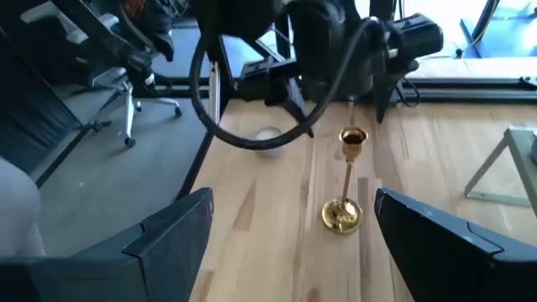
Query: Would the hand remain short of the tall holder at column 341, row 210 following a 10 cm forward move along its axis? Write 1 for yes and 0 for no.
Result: 1
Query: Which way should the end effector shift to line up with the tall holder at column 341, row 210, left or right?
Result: Right
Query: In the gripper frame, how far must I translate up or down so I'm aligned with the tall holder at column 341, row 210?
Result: Down: 19.8 cm
